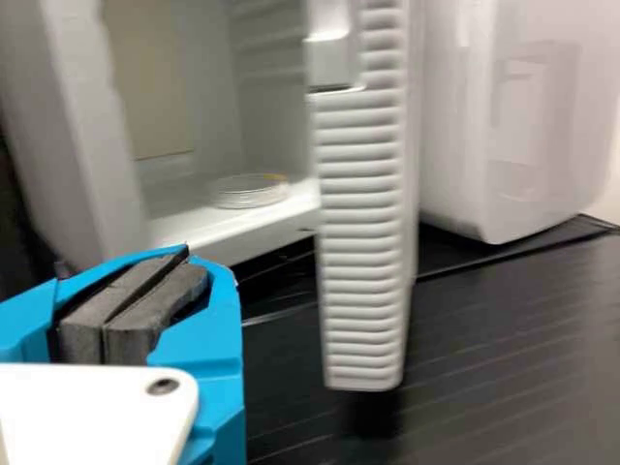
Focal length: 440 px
The camera sees the spot at pixel (x=618, y=214) at a depth of 433 millimeters.
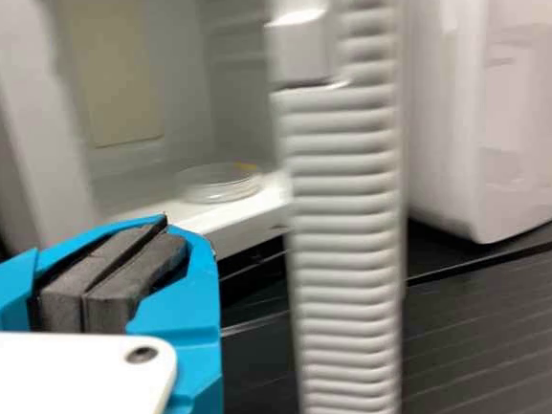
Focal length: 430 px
The camera sees the spot at pixel (x=39, y=67) at a depth of 201 millimeters.
